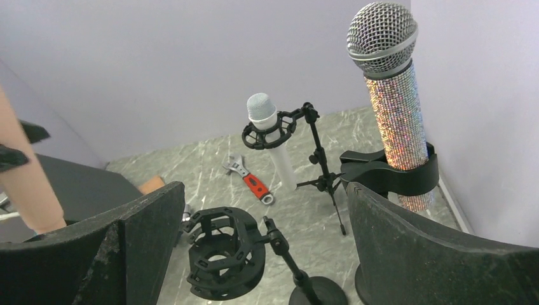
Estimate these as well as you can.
- If x increases rightward in the image, is the image x of the glittery microphone at x=382, y=32 minus the image x of the white microphone at x=260, y=107 negative or positive?
= positive
- Suppose the lens is sharp at the distance of the glittery microphone at x=382, y=32. Is the white microphone at x=260, y=107 blurry from being in front of the focus or behind the focus?
= behind the focus
- From the camera's view, is the claim 'the white microphone at x=260, y=107 is not right of the glittery microphone at x=382, y=32' mistaken?
= no
- Working up from the photo's lower edge, would the white microphone at x=260, y=107 be met sooner than the glittery microphone at x=382, y=32?
= yes
